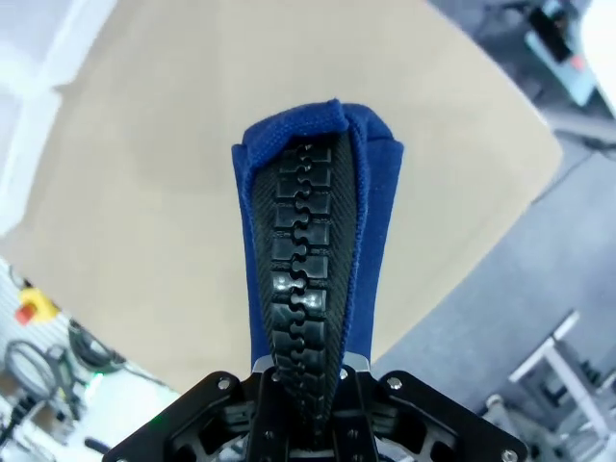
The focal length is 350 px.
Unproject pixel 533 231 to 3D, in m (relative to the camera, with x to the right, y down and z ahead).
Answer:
(0.987, -0.027, 1.312)

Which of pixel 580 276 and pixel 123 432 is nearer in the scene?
pixel 123 432

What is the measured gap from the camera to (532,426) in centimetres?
160.8

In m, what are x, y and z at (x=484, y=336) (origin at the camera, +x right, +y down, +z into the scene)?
(0.859, 0.482, 1.512)

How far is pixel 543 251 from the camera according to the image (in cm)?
134.7

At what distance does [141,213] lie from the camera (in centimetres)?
36.7

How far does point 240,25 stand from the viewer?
11.40 inches

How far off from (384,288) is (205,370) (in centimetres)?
27.3

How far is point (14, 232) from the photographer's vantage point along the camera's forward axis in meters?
0.380

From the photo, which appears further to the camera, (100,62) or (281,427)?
(100,62)

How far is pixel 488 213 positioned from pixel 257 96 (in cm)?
27.8

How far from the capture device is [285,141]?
0.271 ft

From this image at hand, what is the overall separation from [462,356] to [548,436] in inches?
36.68

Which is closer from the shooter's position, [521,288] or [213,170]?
[213,170]

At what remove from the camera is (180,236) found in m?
0.377

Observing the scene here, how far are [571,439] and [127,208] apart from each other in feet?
9.231

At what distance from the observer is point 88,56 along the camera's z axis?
11.61 inches
